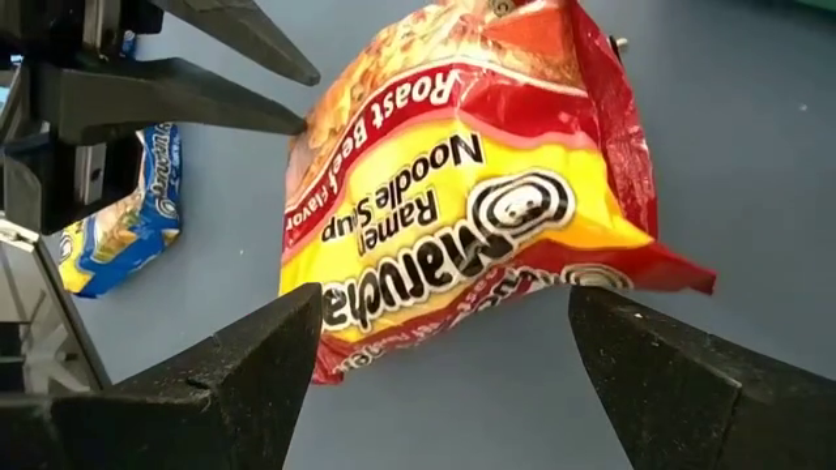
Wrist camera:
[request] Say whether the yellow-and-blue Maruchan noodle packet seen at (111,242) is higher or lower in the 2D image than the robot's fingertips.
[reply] The yellow-and-blue Maruchan noodle packet seen at (111,242) is higher in the 2D image.
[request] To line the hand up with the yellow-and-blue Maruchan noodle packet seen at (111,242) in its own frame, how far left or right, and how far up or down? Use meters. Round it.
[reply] Move 0.19 m left and 0.04 m down.
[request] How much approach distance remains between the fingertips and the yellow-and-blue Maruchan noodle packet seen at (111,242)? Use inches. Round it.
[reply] Roughly 5 in ahead of the tips.
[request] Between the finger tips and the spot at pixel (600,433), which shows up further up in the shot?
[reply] In the shot, the finger tips appear further up.
